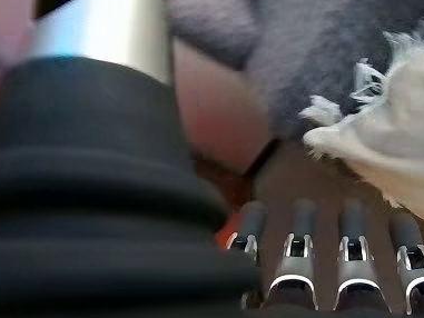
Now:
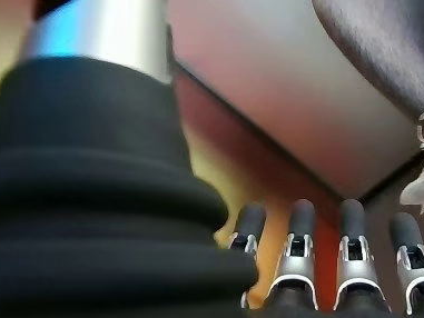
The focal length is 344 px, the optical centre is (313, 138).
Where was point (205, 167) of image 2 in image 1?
hidden
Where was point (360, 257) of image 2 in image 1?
on the gripper
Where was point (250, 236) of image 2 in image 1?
on the gripper
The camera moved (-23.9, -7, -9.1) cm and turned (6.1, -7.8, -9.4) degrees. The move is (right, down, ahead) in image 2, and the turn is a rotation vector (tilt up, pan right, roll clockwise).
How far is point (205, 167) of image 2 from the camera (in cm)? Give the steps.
Same point in image 1: hidden, so can't triangulate
Depth by eye ≈ 93.8 cm
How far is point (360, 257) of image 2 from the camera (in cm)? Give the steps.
Same point in image 1: it moves with the camera, so can't triangulate
Depth by eye ≈ 13.2 cm
